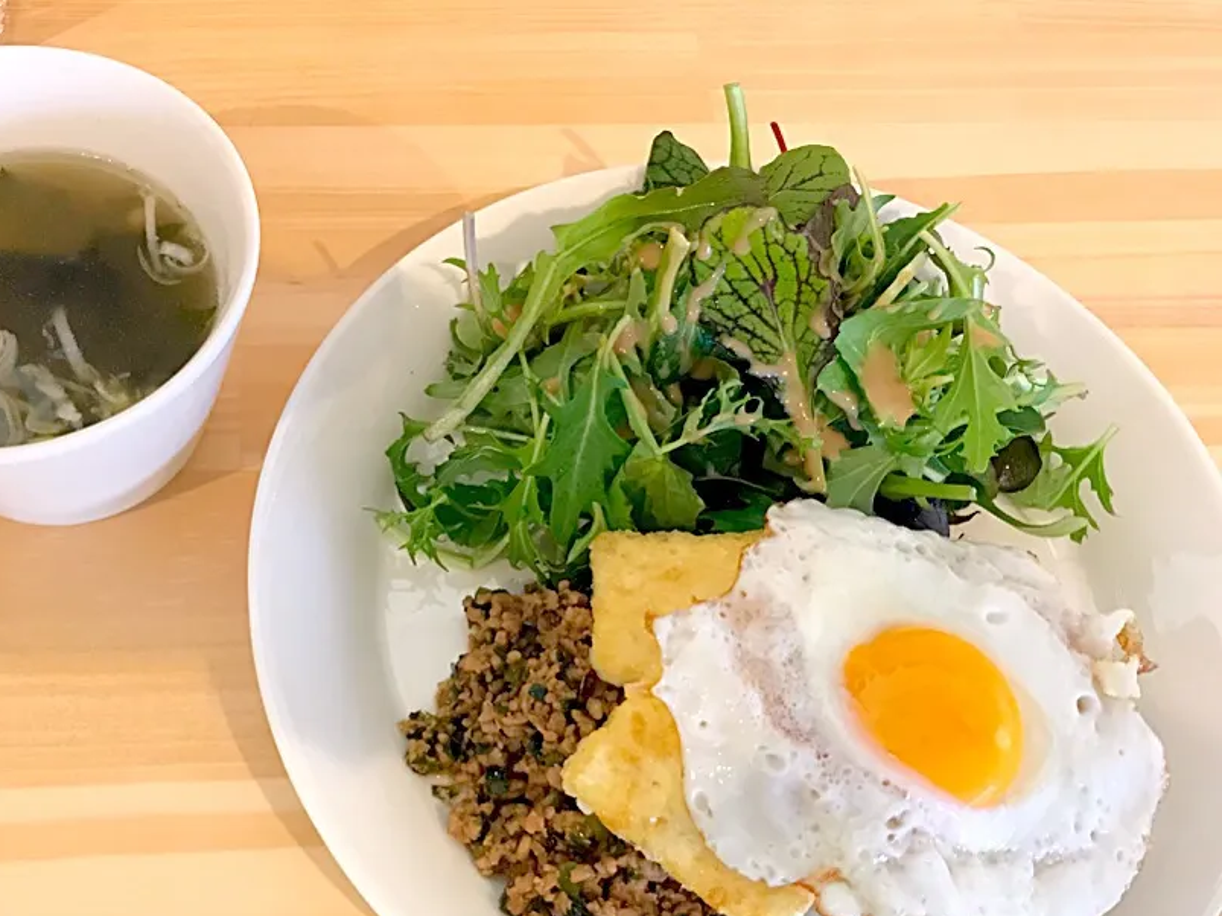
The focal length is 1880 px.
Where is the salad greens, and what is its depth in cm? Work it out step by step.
Location: (728, 372)
Opposite edges: (405, 420), (1075, 390)
Size in the image = sqrt((1075 - 405)^2 + (420 - 390)^2) = 671 px
Real size: about 16.1 cm
Distance = focal length * real size / size in the image = 1880 * 16.1 / 671 = 45.1 cm
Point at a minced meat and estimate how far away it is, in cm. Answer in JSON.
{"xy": [563, 842], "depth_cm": 43.2}
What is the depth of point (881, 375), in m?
0.445
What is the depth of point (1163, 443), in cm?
47.2
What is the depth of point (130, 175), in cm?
43.9
